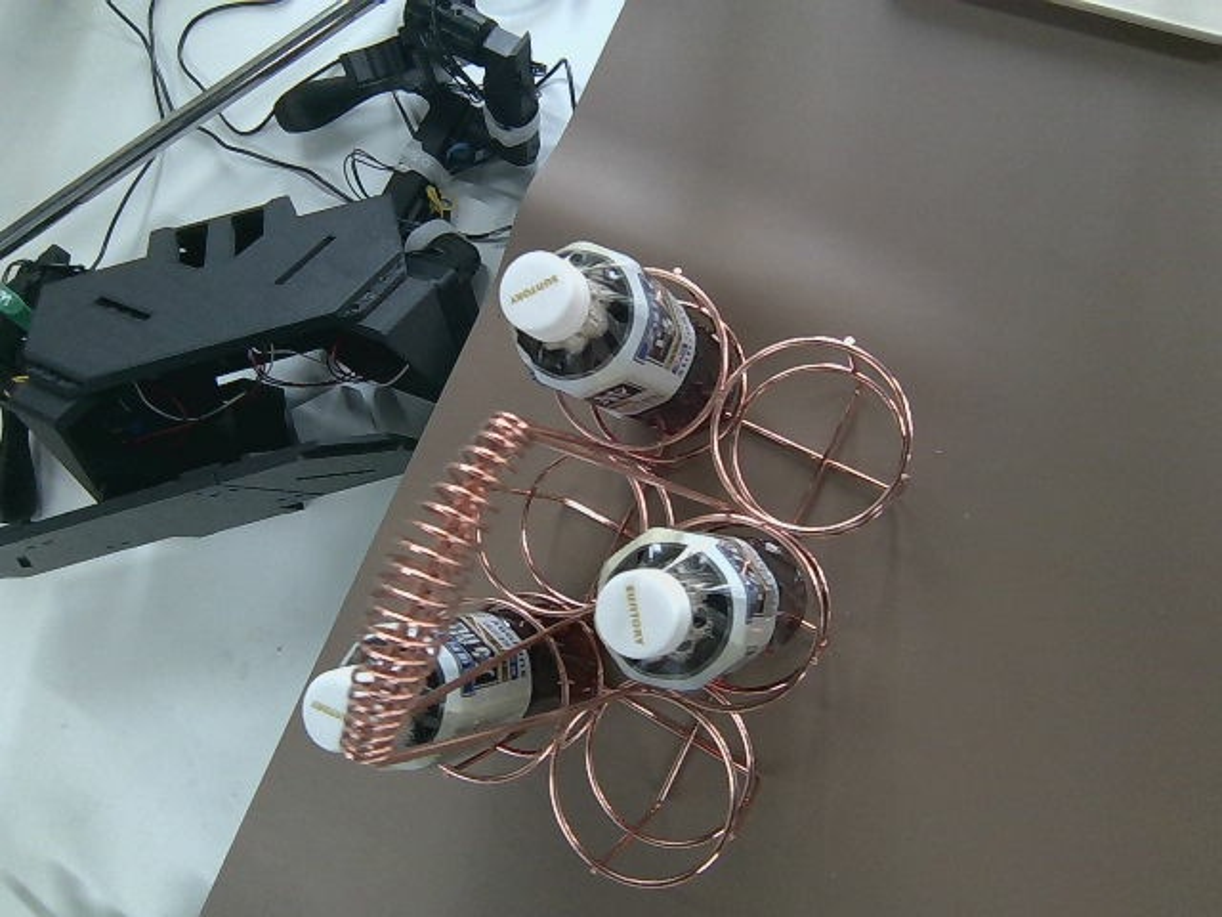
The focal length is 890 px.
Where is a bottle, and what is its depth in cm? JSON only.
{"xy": [608, 339], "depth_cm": 34.5}
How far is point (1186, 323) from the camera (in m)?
0.457
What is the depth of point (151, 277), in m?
0.580
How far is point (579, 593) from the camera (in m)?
0.530
